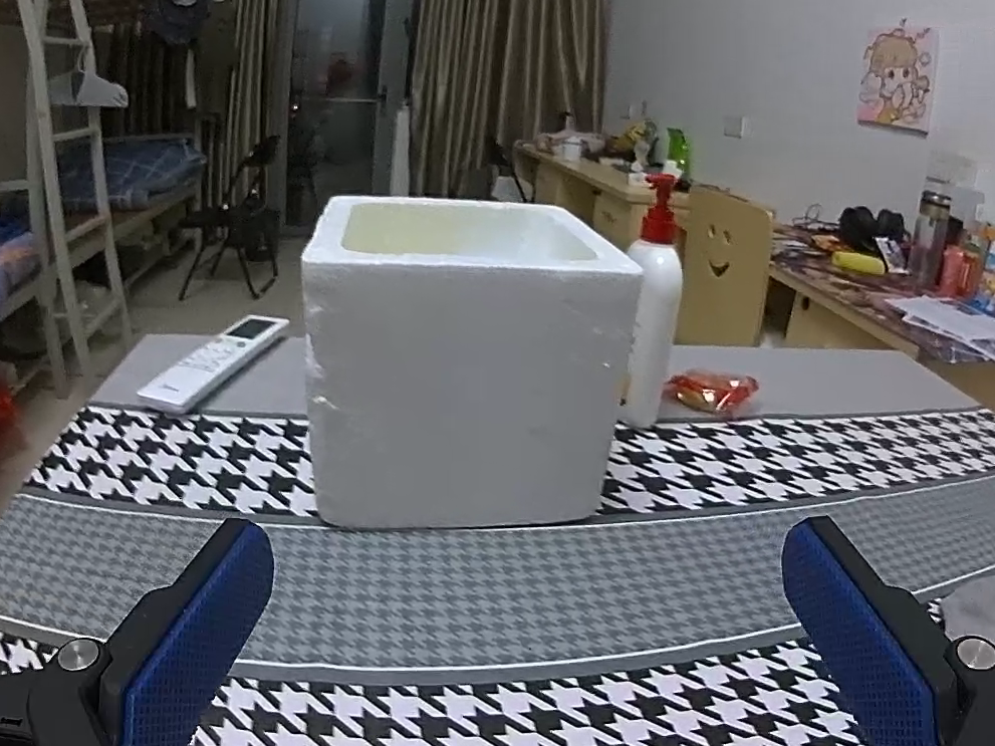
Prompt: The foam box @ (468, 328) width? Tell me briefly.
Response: Width-wise, the foam box @ (468, 328) comes in at 16.6 cm.

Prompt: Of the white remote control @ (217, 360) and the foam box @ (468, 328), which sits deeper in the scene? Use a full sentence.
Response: Of the white remote control @ (217, 360) and the foam box @ (468, 328), the one sitting further away is the white remote control.

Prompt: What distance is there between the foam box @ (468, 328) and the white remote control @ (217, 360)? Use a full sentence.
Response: The distance separating the foam box @ (468, 328) and the white remote control @ (217, 360) is roughly 29.2 cm.

